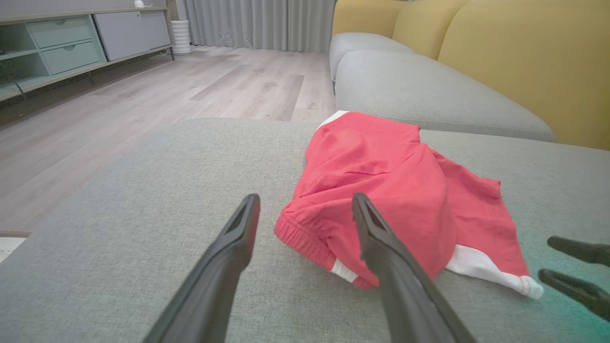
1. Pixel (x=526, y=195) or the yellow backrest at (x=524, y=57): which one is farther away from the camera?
yellow backrest at (x=524, y=57)
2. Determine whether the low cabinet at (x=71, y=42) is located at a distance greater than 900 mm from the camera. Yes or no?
Yes
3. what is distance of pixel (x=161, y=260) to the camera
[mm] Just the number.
205
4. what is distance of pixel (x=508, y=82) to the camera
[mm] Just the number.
847
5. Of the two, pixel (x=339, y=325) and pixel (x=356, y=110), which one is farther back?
pixel (x=356, y=110)
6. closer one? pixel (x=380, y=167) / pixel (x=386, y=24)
pixel (x=380, y=167)
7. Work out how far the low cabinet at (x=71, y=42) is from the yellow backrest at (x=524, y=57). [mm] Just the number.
2446
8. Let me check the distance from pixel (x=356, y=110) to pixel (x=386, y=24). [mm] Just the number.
2253
